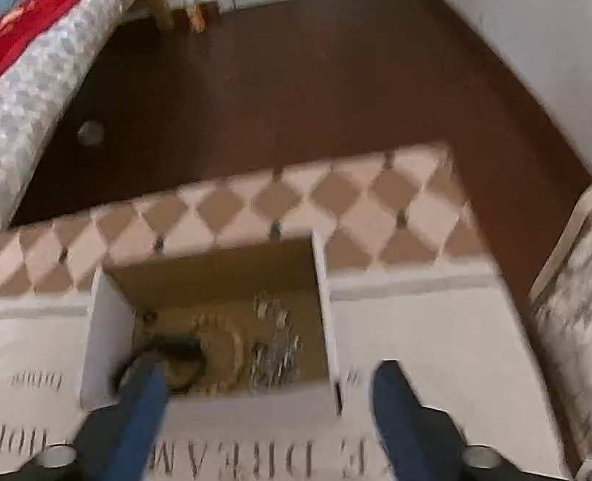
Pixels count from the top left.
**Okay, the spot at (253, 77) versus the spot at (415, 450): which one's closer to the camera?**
The spot at (415, 450)

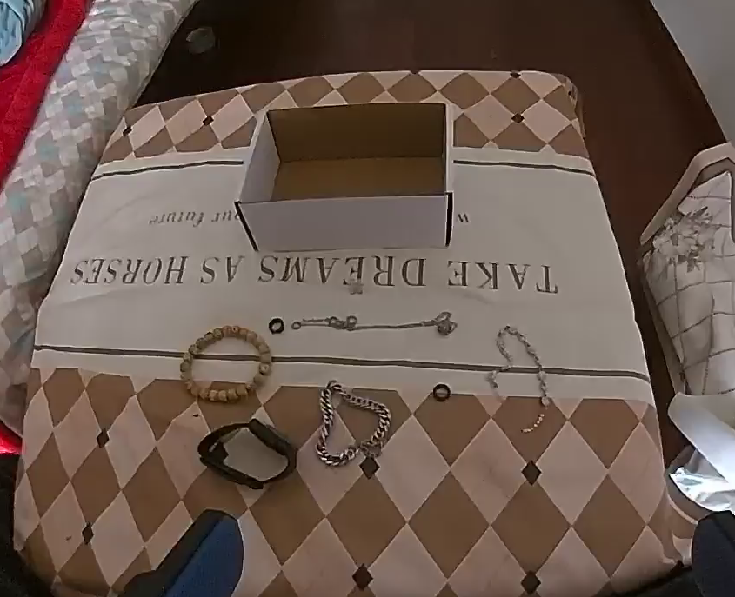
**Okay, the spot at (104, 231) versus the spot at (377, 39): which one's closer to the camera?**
The spot at (104, 231)

